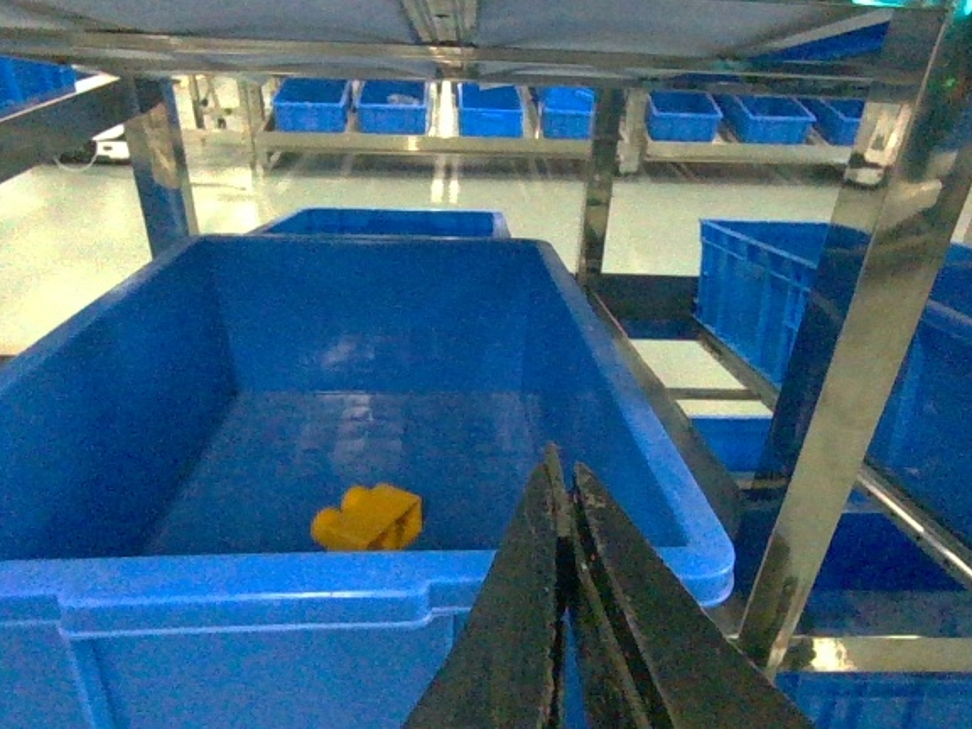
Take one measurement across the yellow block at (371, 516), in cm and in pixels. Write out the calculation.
True span ≈ 7.6 cm
Edge pixels: (316, 516), (421, 516)
Apparent span = 421 - 316 = 105 px
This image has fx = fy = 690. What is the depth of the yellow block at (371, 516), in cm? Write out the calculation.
Distance from the camera = focal length · true span / apparent span = 690 · 7.6 / 105 = 49.9 cm
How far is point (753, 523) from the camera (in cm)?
42.6
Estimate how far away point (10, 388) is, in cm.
36.5
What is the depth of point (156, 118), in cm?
98.0
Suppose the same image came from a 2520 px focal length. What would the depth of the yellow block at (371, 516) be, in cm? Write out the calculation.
Distance from the camera = focal length · true span / apparent span = 2520 · 7.6 / 105 = 182.4 cm
